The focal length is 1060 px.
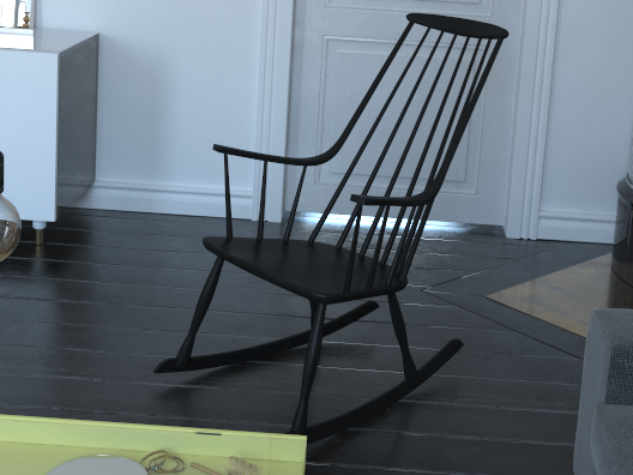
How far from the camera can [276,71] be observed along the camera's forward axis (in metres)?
4.18

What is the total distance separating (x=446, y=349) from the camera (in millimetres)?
3110

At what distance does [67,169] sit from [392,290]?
6938 millimetres

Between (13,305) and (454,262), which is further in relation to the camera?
(454,262)

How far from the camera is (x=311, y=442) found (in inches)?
107

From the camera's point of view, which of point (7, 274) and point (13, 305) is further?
point (7, 274)

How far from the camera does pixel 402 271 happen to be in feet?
9.48

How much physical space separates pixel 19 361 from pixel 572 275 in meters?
1.99

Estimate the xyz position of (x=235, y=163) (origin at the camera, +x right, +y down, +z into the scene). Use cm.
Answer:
(-33, -30, 434)

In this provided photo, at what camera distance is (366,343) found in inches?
131

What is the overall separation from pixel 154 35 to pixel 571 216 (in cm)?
184

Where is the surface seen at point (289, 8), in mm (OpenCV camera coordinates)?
(-109, -896, 4097)

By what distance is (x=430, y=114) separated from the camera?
4.29 metres

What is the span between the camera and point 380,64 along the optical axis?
4232mm

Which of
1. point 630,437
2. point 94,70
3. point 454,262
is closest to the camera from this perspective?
point 630,437

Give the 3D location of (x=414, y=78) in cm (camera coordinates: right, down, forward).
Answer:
(40, -64, 424)

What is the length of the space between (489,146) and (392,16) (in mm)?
672

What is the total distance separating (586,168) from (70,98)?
604 centimetres

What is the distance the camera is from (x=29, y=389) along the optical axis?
116 inches

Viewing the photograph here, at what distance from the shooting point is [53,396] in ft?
9.56

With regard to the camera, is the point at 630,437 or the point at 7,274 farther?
the point at 7,274

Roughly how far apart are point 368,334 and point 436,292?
453 millimetres

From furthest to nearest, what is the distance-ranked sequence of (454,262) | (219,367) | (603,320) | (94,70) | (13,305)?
(94,70)
(454,262)
(13,305)
(219,367)
(603,320)
